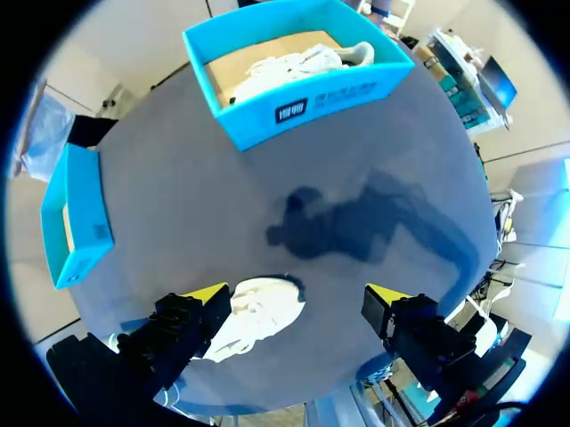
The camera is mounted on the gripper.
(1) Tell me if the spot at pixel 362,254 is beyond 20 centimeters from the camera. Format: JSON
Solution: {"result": true}
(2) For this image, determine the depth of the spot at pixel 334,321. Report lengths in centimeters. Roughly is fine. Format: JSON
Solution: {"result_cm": 35}
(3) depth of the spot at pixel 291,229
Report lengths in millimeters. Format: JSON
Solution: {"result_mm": 337}
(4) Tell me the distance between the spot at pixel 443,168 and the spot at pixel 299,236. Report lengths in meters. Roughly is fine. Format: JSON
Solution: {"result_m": 0.41}
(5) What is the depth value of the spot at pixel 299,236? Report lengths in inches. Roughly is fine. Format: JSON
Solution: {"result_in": 13}
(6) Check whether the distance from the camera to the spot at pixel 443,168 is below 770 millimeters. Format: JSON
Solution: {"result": true}
